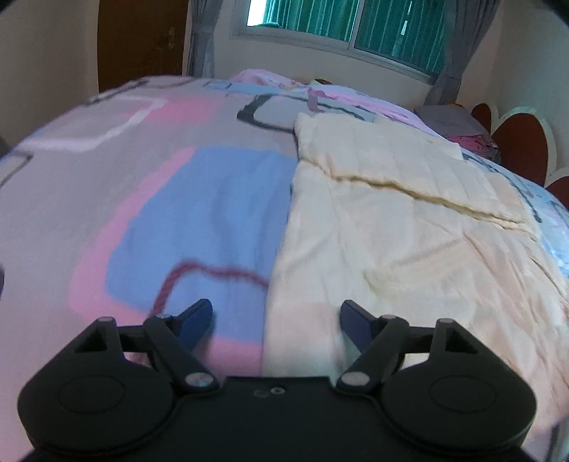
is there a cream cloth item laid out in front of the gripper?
Yes, a large cream cloth item is spread out in front of it.

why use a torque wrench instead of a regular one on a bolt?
It lets you tighten the bolt to a set torque so it isn't too loose or too tight.

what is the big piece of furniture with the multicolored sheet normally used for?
sleeping on

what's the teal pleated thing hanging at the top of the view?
a curtain

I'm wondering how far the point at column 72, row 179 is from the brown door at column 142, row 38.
The real-world distance between the brown door at column 142, row 38 and the point at column 72, row 179 is approximately 209.7cm.

